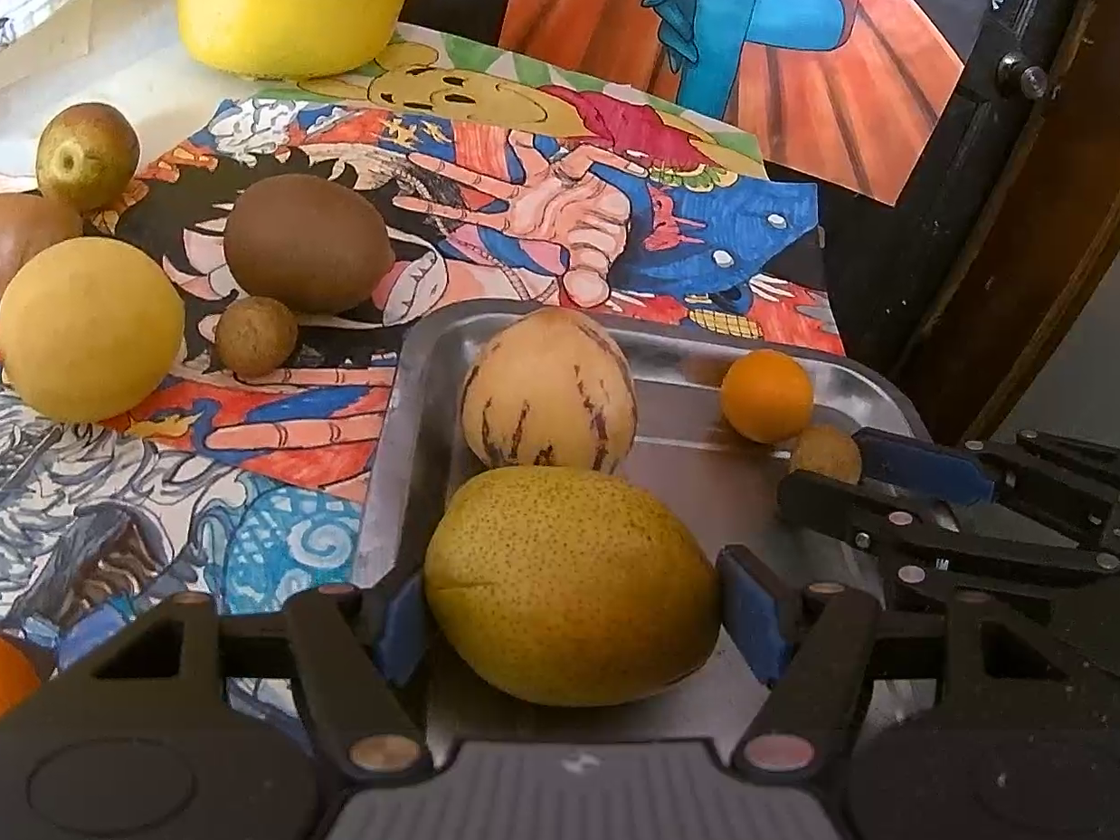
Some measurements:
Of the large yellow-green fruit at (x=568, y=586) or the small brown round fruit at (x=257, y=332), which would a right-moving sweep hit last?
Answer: the large yellow-green fruit
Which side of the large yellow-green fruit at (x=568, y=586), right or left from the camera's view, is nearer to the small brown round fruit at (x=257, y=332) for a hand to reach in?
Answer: left
